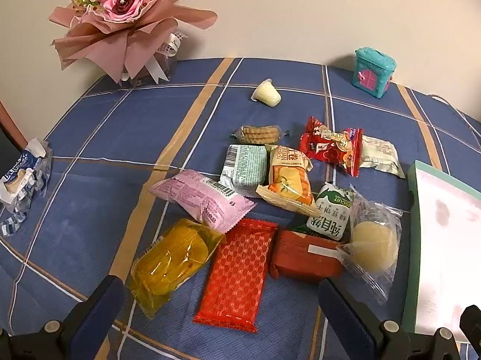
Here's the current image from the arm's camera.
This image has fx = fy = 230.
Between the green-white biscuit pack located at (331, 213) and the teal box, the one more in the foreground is the green-white biscuit pack.
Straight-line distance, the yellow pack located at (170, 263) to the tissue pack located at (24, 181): 33.0 cm.
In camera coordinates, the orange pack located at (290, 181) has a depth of 21.4 cm.
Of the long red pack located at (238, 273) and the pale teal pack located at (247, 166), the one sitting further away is the pale teal pack.
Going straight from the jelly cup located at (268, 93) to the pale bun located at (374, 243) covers 27.7 cm.
